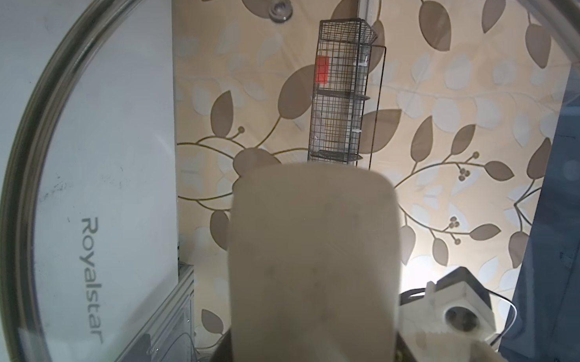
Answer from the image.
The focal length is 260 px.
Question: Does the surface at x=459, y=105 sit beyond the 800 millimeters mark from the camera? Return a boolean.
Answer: false

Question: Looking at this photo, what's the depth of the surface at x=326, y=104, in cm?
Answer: 58.8 centimeters

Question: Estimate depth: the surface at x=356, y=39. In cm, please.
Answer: 54.9 centimeters

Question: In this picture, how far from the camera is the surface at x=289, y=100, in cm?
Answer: 65.4 centimeters

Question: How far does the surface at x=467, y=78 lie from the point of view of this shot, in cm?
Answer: 58.8 centimeters

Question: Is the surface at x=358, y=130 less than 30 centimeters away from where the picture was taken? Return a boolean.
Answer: false

